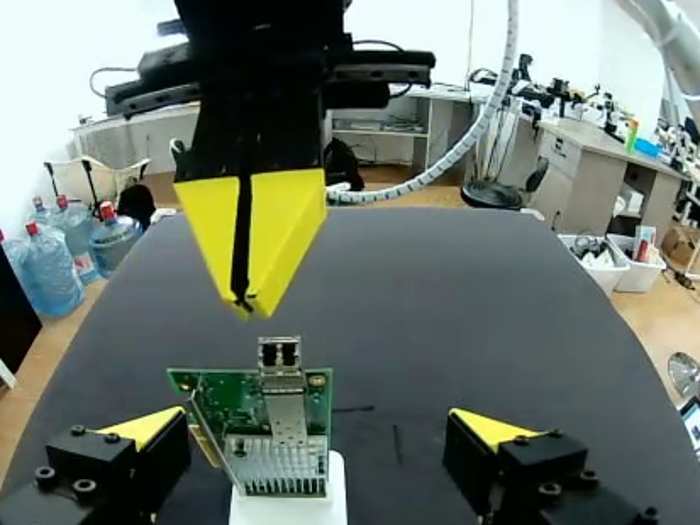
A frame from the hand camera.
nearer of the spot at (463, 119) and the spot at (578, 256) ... The spot at (578, 256).
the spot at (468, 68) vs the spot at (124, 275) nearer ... The spot at (124, 275).
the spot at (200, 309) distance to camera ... 0.37m.
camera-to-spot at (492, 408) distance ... 0.28m.
